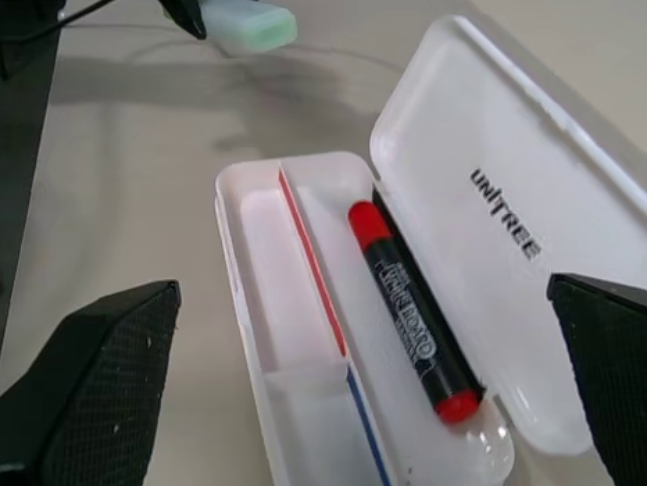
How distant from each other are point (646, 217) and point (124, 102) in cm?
33.2

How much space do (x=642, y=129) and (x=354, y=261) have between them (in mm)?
262

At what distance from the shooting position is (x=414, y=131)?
0.282 m

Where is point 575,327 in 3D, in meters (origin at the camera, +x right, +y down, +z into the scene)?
(0.044, 0.015, 0.094)

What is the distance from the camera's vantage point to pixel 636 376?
75mm

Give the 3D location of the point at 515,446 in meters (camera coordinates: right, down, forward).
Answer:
(0.076, 0.080, 0.212)

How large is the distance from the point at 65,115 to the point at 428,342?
28.7 cm

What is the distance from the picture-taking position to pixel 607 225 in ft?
0.585

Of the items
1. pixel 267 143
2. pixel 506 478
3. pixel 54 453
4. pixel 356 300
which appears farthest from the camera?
pixel 267 143

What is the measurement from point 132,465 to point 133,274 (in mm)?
206

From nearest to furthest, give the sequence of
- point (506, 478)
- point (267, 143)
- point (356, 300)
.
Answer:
point (506, 478) → point (356, 300) → point (267, 143)

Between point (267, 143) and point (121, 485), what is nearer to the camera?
point (121, 485)

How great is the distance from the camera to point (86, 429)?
6.3cm

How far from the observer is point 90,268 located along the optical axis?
272 mm

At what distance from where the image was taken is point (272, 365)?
0.763 feet

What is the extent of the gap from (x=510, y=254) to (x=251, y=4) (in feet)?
0.601

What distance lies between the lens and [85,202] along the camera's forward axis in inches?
12.14

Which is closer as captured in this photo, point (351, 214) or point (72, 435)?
point (72, 435)

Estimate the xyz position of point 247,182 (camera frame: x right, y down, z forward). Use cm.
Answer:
(-4.2, -3.3, 30.6)

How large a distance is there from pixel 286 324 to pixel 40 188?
17.5 cm

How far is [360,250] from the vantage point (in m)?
0.281

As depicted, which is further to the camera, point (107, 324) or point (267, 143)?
point (267, 143)

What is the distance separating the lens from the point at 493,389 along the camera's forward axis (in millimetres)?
220
